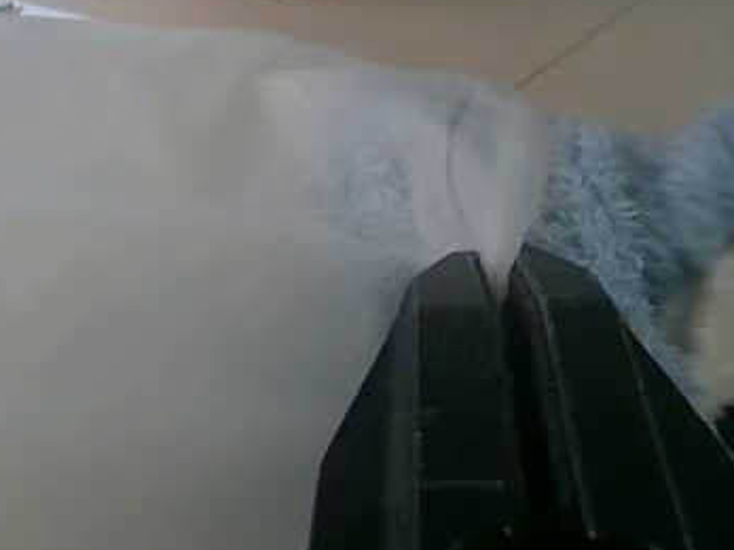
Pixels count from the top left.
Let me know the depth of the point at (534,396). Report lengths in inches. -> 2.7in.
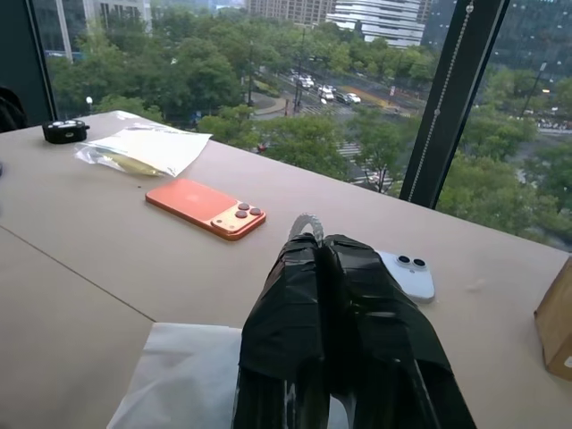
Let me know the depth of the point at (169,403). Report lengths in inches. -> 9.1in.
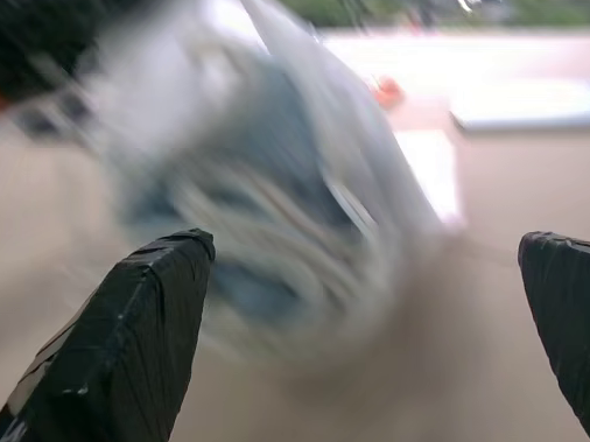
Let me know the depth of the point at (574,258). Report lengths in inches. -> 3.2in.
